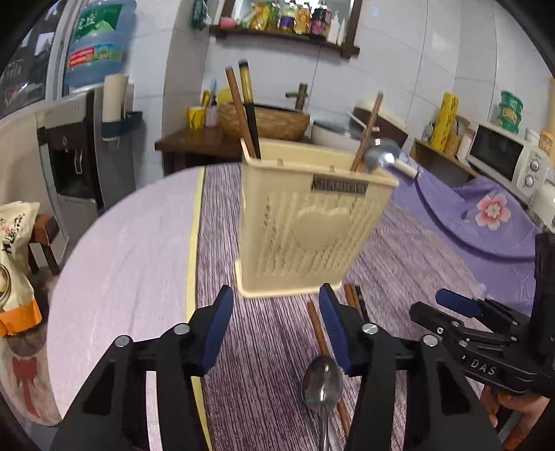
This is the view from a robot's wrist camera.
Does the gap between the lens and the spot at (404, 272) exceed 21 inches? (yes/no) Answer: no
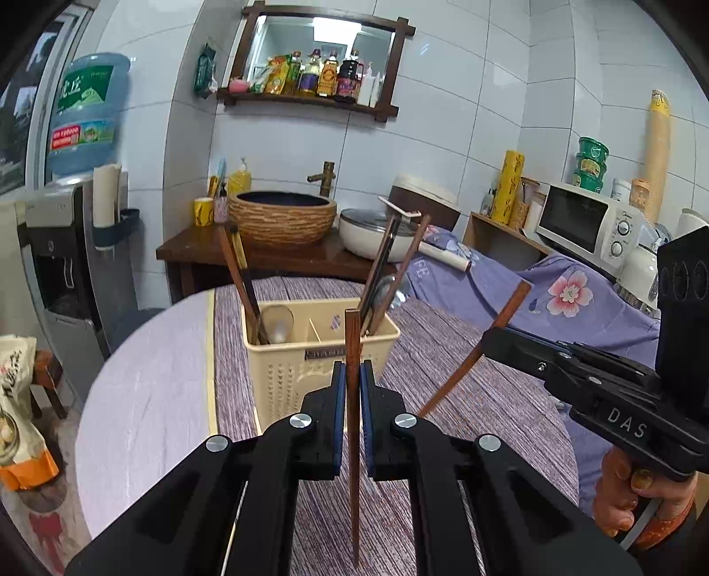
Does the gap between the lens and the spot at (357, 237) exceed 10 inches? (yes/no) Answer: yes
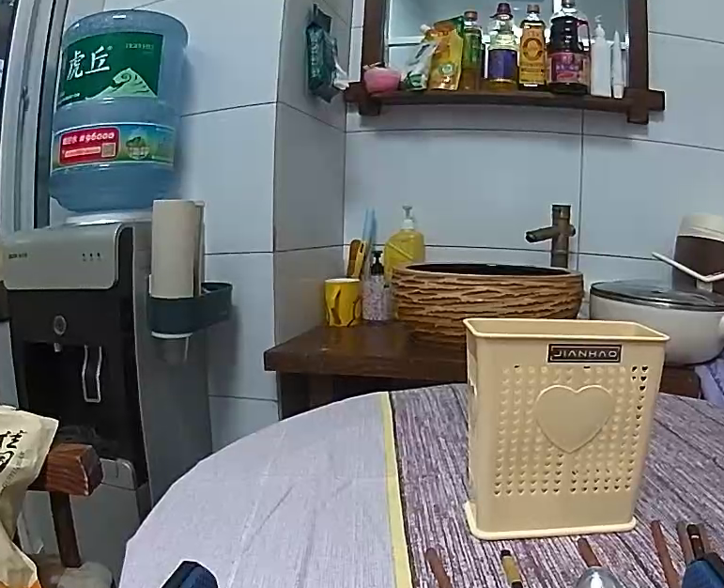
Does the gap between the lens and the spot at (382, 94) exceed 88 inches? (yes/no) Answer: no
